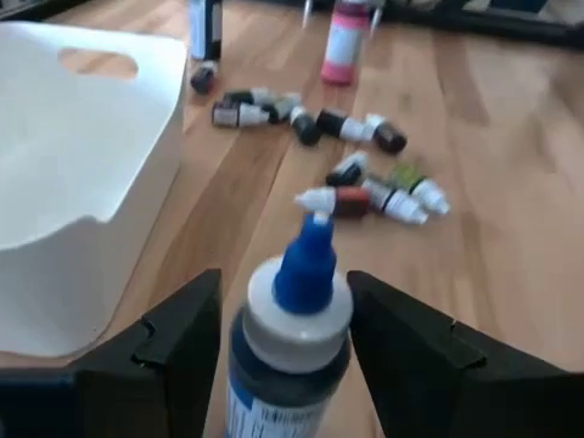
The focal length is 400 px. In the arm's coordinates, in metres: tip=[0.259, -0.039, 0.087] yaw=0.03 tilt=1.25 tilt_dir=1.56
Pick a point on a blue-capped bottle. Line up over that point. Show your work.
Blue-capped bottle: at (291, 335)
Spot straight below the gripper: (255, 430)
Error right in the picture: about -0.003 m
Error up in the picture: about -0.022 m (measured parallel to the ground, though from here the point appears above the landing spot)
Picture right, in the arm's axes = (cos(yaw), sin(yaw)) = (cos(0.03), sin(0.03)) = (1.000, 0.030)
Picture up, in the arm's axes = (-sin(yaw), cos(yaw)) = (-0.030, 1.000)
Move = error right * picture right + error up * picture up = -0.003 * (1.000, 0.030) + (-0.022) * (-0.030, 1.000) = (-0.002, -0.022) m
New position = tip + move = (0.259, -0.039) + (-0.002, -0.022) = (0.257, -0.061) m
Length of the move = sqrt((-0.002)^2 + (-0.022)^2) = 0.022 m
Lined up before the move (within 0.02 m)? 0.022 >= 0.02, so no
